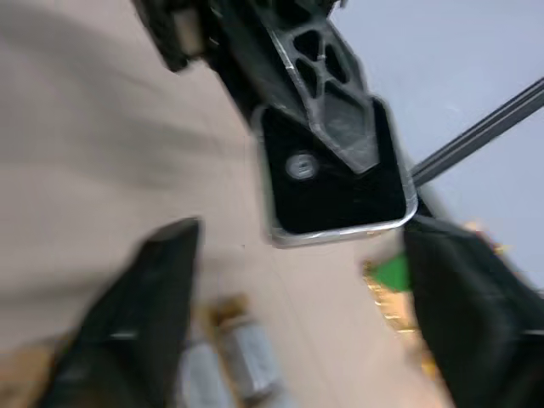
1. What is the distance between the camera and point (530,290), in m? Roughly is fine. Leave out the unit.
0.06
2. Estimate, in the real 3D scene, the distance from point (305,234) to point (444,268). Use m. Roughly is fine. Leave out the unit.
0.04
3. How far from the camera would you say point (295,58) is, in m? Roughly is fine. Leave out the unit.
0.09
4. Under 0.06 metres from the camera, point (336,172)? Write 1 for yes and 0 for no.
0
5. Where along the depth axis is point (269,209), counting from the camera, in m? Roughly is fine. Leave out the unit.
0.09
